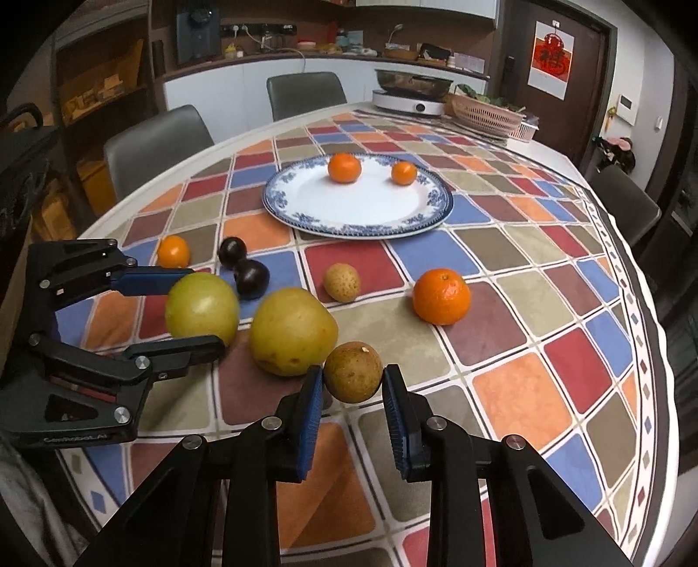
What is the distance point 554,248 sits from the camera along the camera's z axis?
25.8 cm

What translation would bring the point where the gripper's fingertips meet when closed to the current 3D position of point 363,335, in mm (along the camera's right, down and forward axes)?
(6, -14, 46)

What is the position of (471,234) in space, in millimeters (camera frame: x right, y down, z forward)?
(125, -70, 258)

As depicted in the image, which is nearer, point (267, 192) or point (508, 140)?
point (267, 192)

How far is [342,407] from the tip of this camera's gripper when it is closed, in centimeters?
2.9

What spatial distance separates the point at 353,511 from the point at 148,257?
28.9 centimetres

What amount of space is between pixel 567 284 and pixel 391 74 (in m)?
0.790

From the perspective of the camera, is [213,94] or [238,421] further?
[213,94]

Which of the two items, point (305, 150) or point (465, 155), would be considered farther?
point (465, 155)

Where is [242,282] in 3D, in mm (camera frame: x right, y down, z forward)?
(-77, -12, 177)

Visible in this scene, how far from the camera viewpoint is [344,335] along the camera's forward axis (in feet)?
0.574

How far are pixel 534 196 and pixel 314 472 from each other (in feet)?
1.591

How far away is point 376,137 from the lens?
0.471 m

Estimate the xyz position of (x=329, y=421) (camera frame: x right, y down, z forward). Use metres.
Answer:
(-0.013, 0.067, 0.138)

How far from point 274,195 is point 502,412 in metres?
0.291

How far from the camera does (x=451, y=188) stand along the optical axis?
326mm

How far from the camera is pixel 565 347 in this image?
0.558 ft

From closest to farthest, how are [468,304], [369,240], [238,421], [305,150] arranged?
1. [238,421]
2. [468,304]
3. [369,240]
4. [305,150]

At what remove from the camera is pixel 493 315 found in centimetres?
18.9

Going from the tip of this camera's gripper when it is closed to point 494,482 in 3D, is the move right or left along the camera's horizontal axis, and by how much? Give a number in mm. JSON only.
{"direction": "right", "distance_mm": 41}

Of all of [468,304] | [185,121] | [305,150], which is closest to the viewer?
[468,304]

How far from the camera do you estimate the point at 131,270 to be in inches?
4.55

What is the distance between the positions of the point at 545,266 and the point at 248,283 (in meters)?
0.286

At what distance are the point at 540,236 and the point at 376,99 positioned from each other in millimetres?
712

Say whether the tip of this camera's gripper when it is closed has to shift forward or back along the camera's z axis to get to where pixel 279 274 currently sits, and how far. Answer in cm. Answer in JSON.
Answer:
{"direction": "forward", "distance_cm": 8.0}

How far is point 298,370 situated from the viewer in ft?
0.437

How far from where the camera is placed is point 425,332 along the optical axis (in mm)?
178
